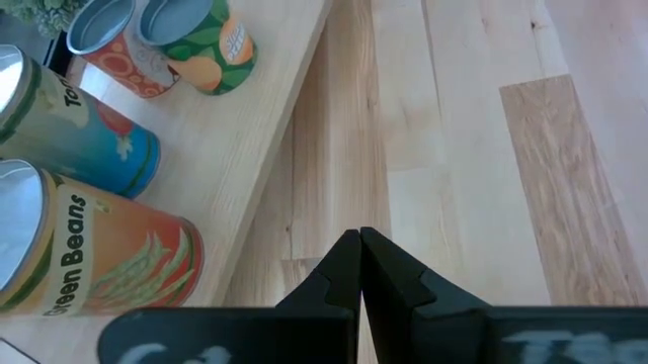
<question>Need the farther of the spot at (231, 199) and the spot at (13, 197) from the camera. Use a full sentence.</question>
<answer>When the spot at (231, 199) and the spot at (13, 197) are compared by camera distance, the farther is the spot at (231, 199).</answer>
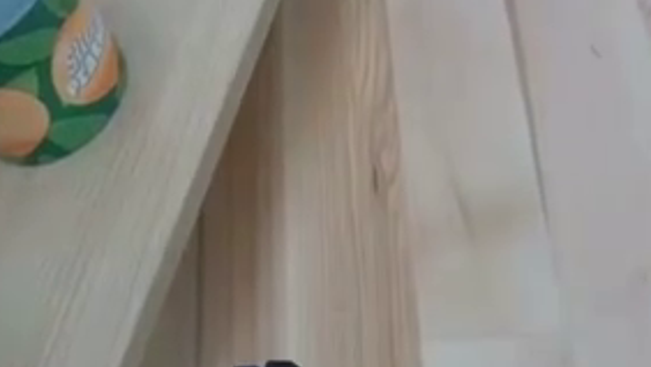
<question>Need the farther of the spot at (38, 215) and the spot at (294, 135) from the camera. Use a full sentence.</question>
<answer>When the spot at (38, 215) and the spot at (294, 135) are compared by camera distance, the farther is the spot at (294, 135).</answer>
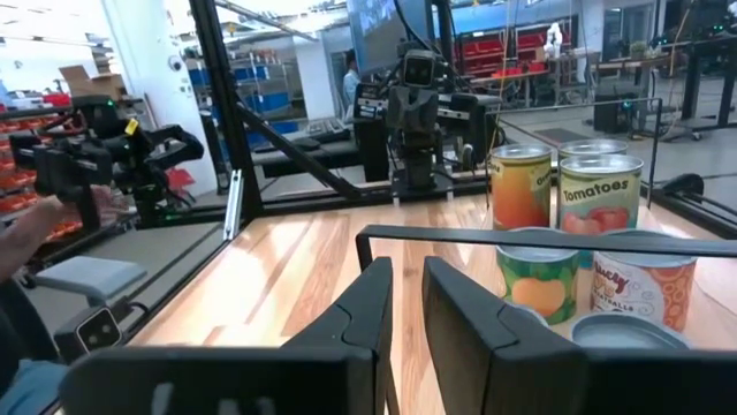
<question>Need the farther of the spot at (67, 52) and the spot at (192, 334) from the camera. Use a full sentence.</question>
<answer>When the spot at (67, 52) and the spot at (192, 334) are compared by camera distance, the farther is the spot at (67, 52).</answer>
